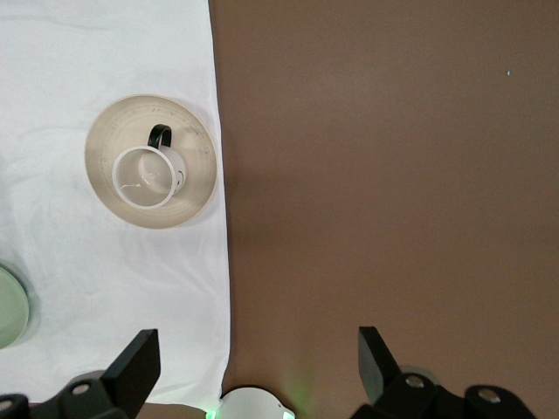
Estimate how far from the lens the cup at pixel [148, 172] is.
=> 588 millimeters
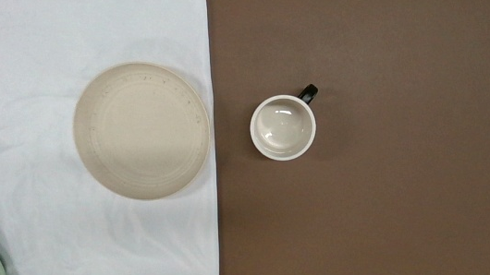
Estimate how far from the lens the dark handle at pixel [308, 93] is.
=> 572 millimeters
